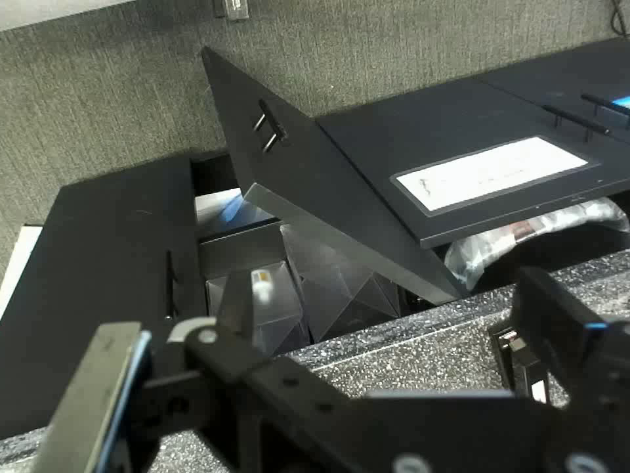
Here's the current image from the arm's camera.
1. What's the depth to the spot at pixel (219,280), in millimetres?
about 826 mm
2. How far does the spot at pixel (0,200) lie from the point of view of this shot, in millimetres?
about 1161 mm
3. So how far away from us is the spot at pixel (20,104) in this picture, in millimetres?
about 1067 mm
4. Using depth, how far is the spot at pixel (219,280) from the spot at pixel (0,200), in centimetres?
about 71.2 cm
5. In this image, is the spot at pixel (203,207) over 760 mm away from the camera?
yes
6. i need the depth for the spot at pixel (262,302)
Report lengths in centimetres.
about 80.9 cm
